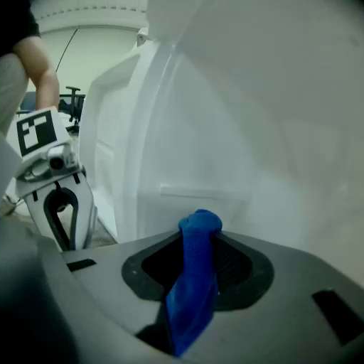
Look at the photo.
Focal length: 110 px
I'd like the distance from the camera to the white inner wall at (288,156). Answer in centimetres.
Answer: 10.1 centimetres
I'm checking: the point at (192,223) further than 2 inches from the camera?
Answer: yep
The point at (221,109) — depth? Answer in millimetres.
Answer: 87 millimetres
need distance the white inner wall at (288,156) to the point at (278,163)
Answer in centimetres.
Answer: 1.6 centimetres
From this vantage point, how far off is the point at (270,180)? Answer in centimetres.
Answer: 12.6 centimetres
